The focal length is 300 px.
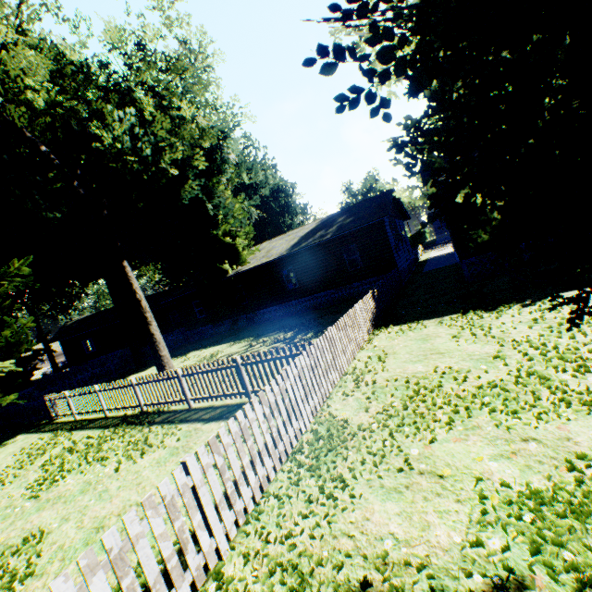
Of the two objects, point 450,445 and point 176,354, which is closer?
point 450,445

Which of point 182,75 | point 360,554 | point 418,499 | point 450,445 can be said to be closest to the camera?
point 360,554

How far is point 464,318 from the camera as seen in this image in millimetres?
8906

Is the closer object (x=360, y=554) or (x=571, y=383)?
(x=360, y=554)

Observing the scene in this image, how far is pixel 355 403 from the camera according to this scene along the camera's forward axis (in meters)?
6.16

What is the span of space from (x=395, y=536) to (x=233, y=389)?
241 inches

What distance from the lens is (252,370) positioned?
8.07 m

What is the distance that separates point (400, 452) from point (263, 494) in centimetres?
213

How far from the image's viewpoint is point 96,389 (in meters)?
11.7

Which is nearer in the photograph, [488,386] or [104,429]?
[488,386]

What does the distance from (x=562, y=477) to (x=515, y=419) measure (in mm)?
1159

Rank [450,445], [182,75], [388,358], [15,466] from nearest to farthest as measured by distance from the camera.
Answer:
[450,445], [388,358], [15,466], [182,75]

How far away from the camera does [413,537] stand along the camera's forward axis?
3.04 meters

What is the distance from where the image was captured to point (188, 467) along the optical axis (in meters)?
3.44

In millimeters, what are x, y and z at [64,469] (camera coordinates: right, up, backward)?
(-6067, -4541, -7750)

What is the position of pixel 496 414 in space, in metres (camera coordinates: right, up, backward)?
(2.99, -1.78, -4.42)

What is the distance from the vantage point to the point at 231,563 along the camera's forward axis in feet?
11.3

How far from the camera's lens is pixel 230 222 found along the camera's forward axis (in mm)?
23859

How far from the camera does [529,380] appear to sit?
4910 mm

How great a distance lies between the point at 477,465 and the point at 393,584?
5.81ft

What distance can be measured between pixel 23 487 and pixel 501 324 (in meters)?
13.0

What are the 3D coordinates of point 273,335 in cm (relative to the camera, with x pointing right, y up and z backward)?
(-132, -229, -1725)

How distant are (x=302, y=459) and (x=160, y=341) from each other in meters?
13.3
